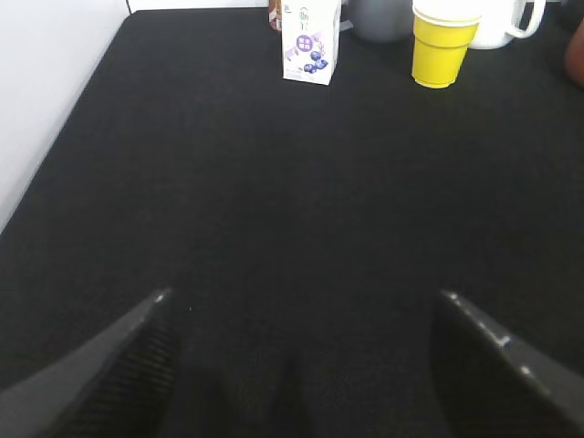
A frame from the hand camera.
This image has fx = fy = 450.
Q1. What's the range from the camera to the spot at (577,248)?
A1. Somewhere near 32.4 cm.

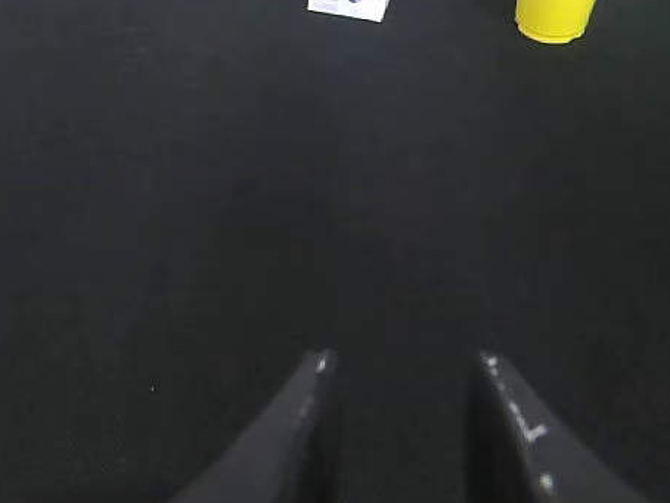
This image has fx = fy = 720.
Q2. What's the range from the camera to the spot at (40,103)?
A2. Somewhere near 41.9 cm.

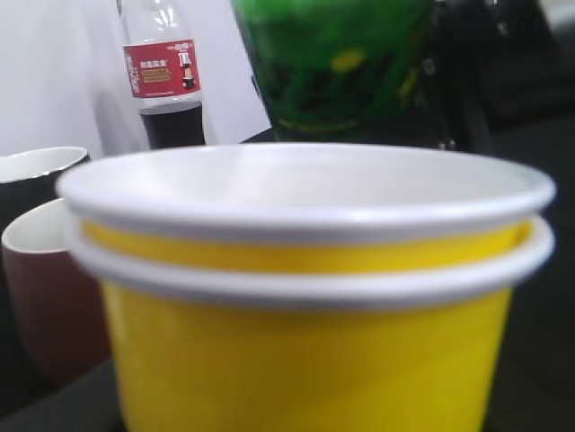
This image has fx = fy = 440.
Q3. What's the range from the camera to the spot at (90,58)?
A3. Somewhere near 38.0 cm.

